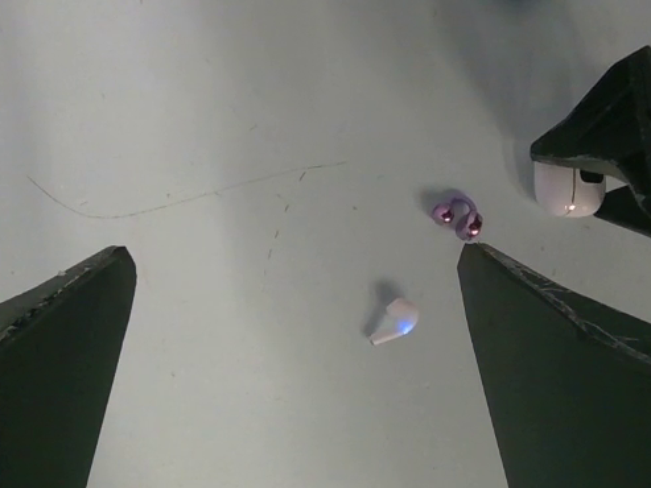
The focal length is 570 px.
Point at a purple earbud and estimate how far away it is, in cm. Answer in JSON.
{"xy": [470, 224], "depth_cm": 32.9}
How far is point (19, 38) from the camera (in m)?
0.277
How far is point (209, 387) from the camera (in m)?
0.298
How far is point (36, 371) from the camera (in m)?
0.096
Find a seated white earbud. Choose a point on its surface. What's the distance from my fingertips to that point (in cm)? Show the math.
Where the fingertips would meet: pixel (295, 258), depth ≈ 14.9 cm
Seated white earbud: pixel (571, 187), depth ≈ 33.9 cm
Forward = object depth − fingertip depth = 33.9 − 14.9 = 19.0 cm
Right of the fingertips ≈ 16.3 cm
Down from the fingertips ≈ -1.7 cm
Total distance = √(forward² + right² + down²) = √(19.0² + 16.3² + (-1.7)²) = 25.1 cm
